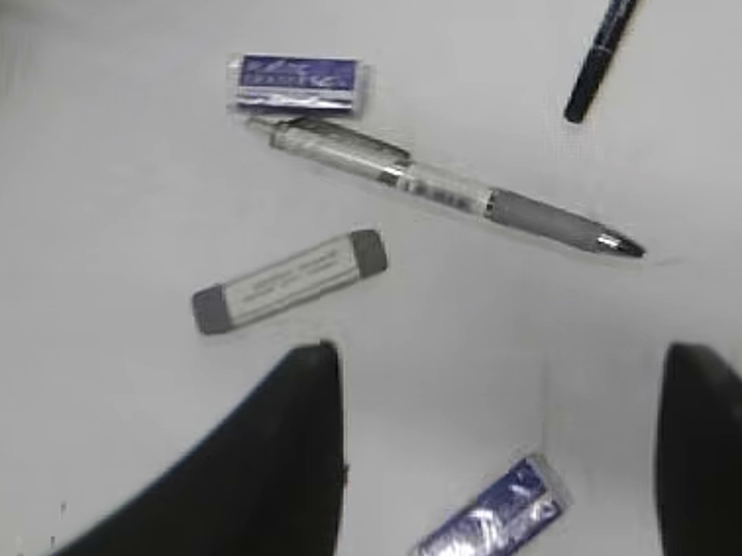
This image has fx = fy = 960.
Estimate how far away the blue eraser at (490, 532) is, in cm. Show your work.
Actual span ≈ 2.0 cm
Edge pixels: (467, 504), (510, 555)
Span in the image = √((510 - 467)² + (555 - 504)²) = 67 px
Depth = focal length × actual span / span in the image = 960 × 2.0 / 67 = 28.7 cm
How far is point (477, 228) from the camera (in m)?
0.343
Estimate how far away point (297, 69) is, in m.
0.355
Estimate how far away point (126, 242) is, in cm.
34.9
